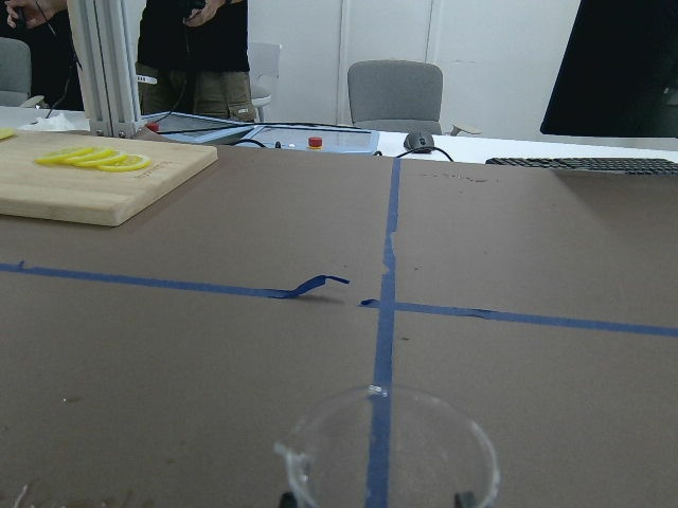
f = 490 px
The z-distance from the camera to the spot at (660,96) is 28.0 inches.
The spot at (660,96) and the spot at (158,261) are 28.8 inches apart.
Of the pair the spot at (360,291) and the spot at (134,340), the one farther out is the spot at (360,291).
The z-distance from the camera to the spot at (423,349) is 11.3 inches.
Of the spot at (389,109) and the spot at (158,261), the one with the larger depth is the spot at (389,109).
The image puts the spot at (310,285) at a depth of 13.6 inches.
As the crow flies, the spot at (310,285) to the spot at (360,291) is 1.4 inches.
